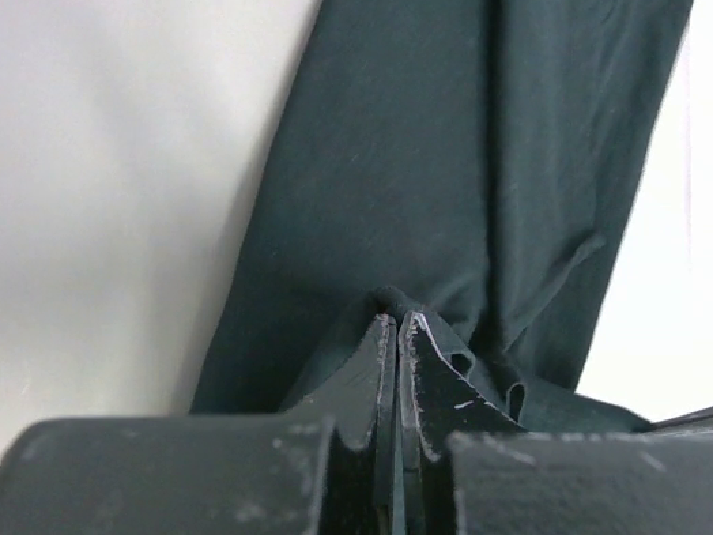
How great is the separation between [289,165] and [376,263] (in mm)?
56

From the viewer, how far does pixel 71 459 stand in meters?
0.04

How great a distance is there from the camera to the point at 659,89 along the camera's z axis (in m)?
0.33

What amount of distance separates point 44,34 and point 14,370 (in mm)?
89

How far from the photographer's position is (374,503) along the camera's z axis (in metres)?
0.06

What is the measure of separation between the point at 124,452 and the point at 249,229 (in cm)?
15.3

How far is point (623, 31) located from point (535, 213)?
0.14 meters

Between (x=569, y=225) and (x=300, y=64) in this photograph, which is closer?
(x=300, y=64)

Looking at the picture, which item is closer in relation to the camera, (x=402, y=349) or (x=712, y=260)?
(x=402, y=349)

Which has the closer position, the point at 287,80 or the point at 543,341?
the point at 287,80

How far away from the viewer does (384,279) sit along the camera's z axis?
22.4 cm

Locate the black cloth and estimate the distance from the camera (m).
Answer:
(402, 189), 0.226 m

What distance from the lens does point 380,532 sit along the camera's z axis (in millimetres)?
68

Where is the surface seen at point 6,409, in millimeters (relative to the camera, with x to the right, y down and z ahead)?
(-94, 38, 150)

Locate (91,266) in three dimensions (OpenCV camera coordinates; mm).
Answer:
(-76, 0, 157)

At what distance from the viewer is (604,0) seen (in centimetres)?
29.3

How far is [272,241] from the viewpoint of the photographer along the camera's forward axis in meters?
0.19

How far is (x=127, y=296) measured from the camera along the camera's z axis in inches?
6.50
